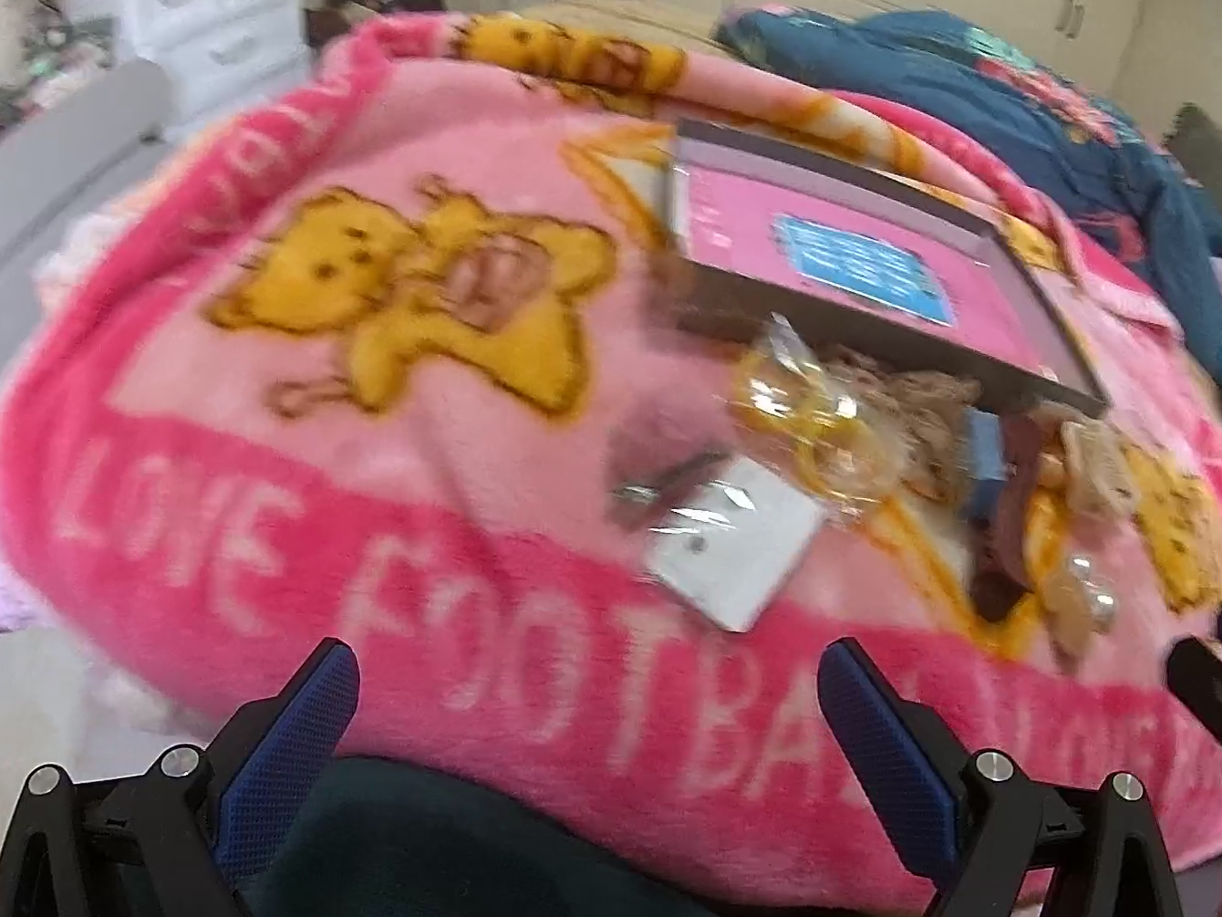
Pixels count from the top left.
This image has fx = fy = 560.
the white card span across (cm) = 4.6
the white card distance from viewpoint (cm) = 18.8
